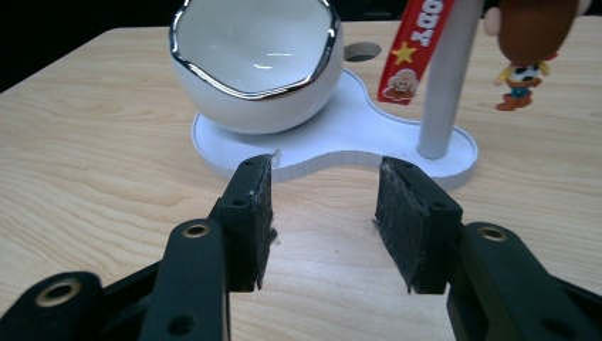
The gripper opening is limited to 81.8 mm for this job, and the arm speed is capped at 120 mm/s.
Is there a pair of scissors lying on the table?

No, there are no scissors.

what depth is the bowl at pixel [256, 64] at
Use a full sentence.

The distance between the lens and the bowl at pixel [256, 64] is 0.287 m.

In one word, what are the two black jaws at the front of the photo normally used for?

Gripping

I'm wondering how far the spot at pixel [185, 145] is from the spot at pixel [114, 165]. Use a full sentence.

From the spot at pixel [114, 165] to the spot at pixel [185, 145] it is 0.073 m.

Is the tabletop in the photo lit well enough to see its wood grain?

Yes, the tabletop is bright enough for its wood grain to show.

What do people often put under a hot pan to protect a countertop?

A trivet or heat-resistant mat

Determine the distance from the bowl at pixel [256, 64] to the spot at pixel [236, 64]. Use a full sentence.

The real-world distance between the bowl at pixel [256, 64] and the spot at pixel [236, 64] is approximately 0.018 m.

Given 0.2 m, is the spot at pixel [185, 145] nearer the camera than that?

no

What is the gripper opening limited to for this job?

The gripper opening is limited to 81.8 mm.

